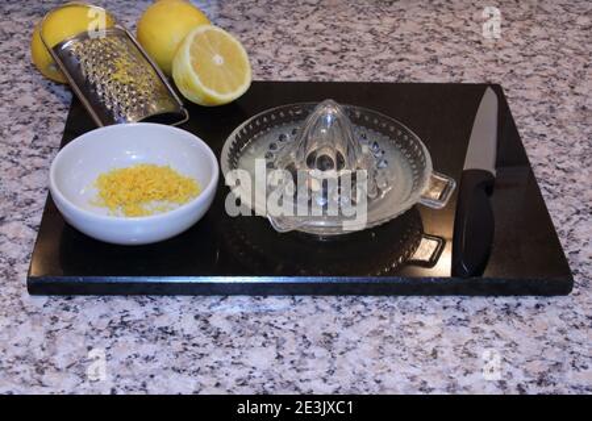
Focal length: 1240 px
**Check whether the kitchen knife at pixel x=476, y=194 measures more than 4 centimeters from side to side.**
nope

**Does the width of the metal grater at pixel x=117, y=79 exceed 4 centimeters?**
yep

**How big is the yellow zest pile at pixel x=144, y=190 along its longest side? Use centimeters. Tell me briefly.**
Around 7.5 centimeters, longest side.

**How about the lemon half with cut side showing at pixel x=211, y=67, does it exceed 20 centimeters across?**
nope

